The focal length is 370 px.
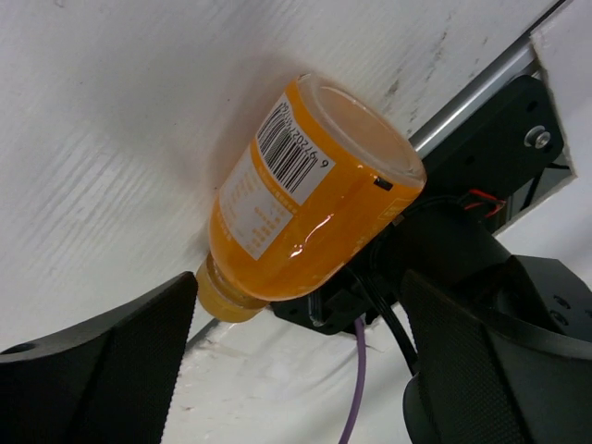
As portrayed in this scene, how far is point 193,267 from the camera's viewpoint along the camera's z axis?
20.5 centimetres

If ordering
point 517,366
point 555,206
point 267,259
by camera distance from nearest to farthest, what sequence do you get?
point 517,366 < point 267,259 < point 555,206

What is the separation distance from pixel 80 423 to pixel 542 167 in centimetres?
26.5

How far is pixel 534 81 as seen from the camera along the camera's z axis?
18.8cm

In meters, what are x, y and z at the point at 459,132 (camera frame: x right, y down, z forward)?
(0.084, -0.051, 0.195)

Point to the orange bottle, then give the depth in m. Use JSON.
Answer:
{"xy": [296, 194], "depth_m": 0.122}

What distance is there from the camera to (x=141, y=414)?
9.7cm

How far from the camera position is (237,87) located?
149 mm

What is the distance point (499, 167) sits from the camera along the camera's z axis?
0.727 feet

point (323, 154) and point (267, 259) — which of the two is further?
point (267, 259)

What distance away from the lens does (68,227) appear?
0.165 metres

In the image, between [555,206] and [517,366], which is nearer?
[517,366]

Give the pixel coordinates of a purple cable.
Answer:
(358, 389)

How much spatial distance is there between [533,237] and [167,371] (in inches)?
11.51

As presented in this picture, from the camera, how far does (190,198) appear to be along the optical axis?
0.176 meters

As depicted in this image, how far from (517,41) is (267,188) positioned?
0.150 metres

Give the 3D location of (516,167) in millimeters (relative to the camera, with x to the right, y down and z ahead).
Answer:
(133, -37, 225)

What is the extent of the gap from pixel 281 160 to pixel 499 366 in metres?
0.085

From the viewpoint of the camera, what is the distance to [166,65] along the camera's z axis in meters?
0.135
